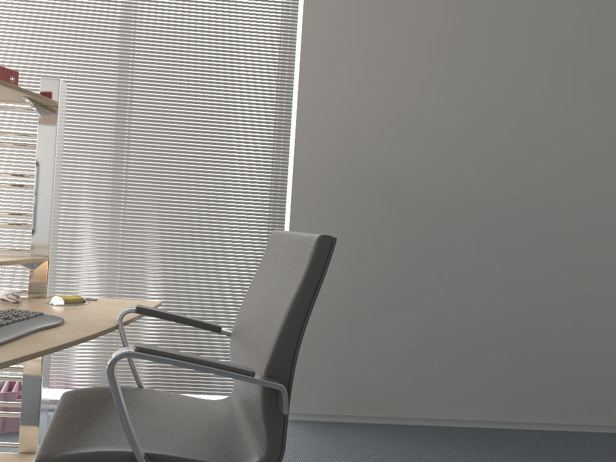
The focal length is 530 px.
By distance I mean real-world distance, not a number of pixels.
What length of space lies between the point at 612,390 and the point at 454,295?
42.9 inches

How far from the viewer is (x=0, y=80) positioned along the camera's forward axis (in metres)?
1.72

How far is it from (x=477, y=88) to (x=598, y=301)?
1.41 metres

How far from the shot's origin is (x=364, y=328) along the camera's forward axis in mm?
2979

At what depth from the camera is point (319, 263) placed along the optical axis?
1.29 metres

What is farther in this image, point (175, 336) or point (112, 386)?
point (175, 336)

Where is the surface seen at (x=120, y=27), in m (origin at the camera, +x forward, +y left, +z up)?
(2.94, 1.04, 1.12)

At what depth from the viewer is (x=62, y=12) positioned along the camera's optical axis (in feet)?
9.57

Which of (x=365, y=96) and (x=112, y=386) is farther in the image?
(x=365, y=96)

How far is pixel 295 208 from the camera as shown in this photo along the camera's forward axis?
9.67 ft

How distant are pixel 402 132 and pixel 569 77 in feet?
3.34

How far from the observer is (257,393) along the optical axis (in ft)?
4.26

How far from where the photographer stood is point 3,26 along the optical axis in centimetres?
290

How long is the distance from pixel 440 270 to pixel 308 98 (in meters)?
1.21

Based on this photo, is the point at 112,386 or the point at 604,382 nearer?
the point at 112,386

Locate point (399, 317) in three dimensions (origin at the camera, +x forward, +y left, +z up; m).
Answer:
(2.99, -0.51, -0.49)

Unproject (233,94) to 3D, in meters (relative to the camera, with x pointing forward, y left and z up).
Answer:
(2.98, 0.42, 0.76)

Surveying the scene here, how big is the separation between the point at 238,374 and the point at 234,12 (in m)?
2.38

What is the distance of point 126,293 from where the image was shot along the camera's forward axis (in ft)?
9.70

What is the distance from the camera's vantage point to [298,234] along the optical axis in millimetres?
1456

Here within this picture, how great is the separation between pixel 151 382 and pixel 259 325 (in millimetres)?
1812
